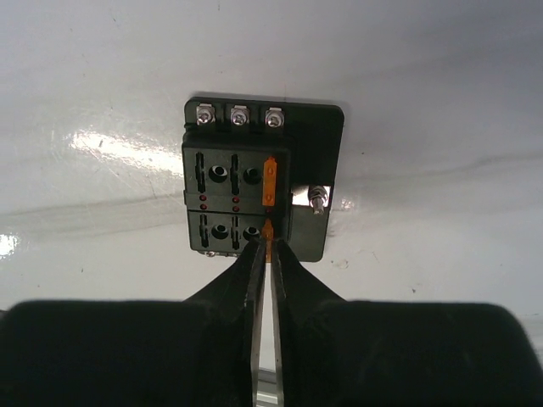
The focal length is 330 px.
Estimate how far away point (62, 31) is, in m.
0.138
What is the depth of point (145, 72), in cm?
14.4
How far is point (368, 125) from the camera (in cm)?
15.1
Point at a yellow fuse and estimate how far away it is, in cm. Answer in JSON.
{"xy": [270, 164], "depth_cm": 14.1}
